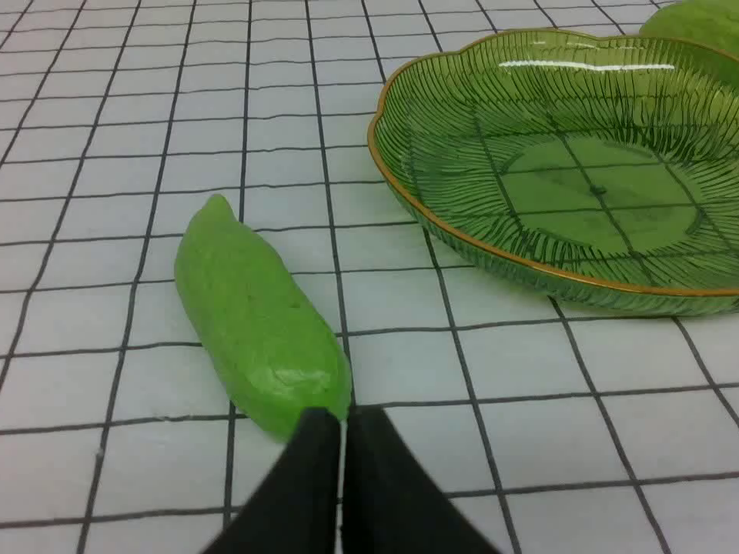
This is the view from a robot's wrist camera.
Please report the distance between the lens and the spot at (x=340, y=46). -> The depth is 0.523 metres.
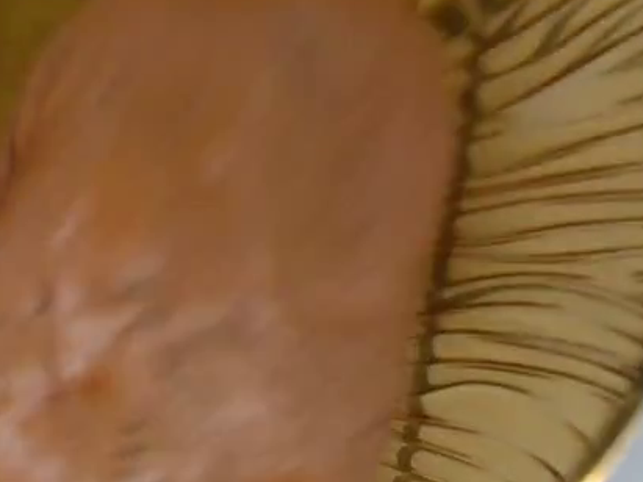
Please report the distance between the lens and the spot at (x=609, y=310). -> The depth is 0.195 metres.
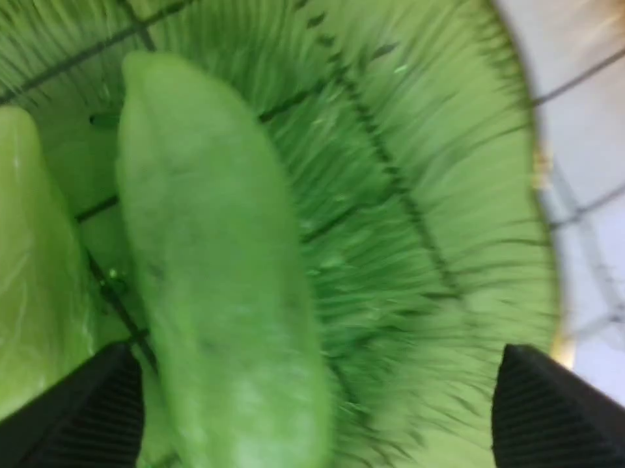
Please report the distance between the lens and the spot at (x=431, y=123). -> The depth is 0.185 metres.
